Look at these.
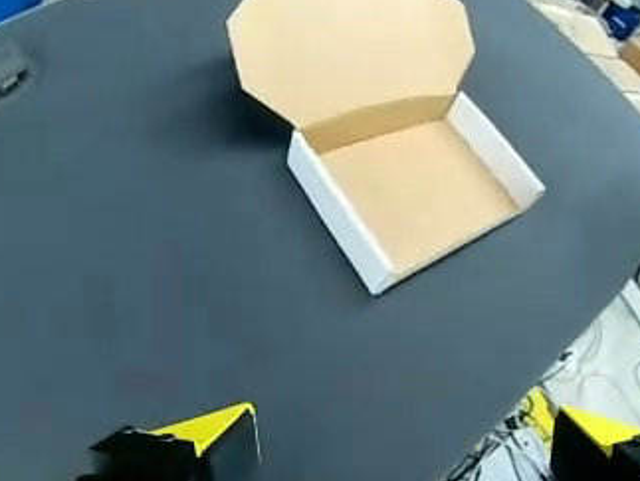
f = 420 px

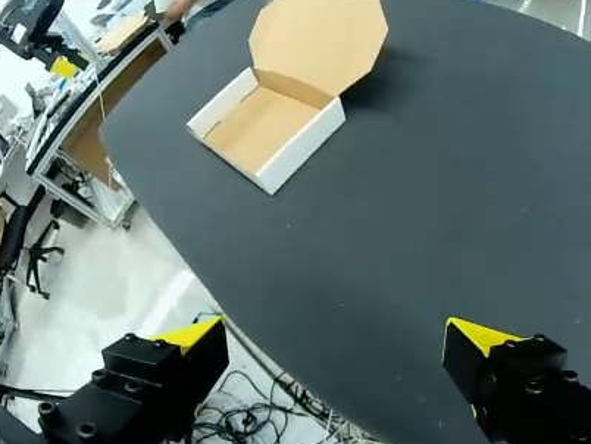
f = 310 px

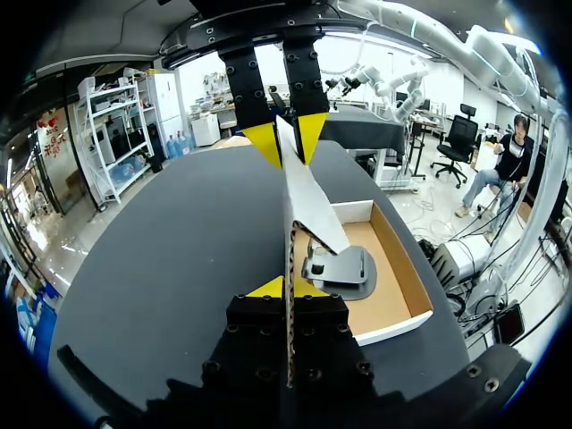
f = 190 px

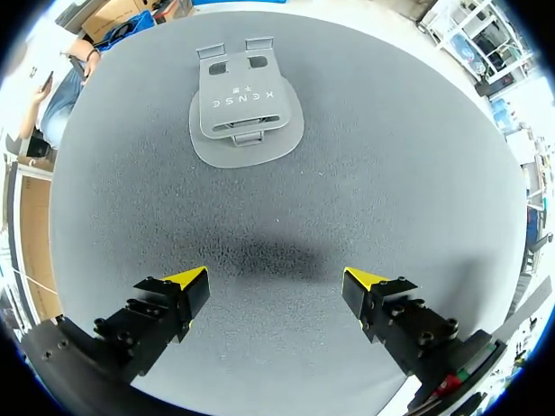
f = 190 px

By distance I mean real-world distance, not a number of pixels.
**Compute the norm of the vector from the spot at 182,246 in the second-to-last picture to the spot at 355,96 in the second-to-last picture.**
~477.5 centimetres.

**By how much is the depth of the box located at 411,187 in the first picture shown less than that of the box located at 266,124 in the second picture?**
6.4 centimetres.

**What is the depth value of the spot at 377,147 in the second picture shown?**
~35.3 centimetres.

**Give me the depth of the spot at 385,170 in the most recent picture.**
~13.1 centimetres.

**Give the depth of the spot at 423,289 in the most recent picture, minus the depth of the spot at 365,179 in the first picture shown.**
-23.9 centimetres.

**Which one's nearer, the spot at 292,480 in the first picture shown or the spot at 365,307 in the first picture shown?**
The spot at 292,480 in the first picture shown.

